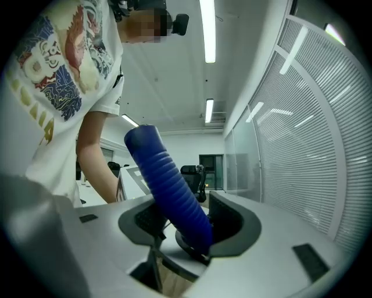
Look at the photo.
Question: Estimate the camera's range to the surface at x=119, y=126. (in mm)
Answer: It's 3831 mm away.

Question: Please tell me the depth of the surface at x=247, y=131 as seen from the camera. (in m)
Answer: The surface at x=247, y=131 sits about 1.836 m away.

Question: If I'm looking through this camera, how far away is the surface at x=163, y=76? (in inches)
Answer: Approximately 89.2 in.

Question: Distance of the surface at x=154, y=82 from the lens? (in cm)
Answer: 245.1 cm, roughly.

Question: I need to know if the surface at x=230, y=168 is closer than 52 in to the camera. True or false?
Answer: False

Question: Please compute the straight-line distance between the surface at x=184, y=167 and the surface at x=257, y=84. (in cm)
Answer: Around 223.9 cm, point to point.

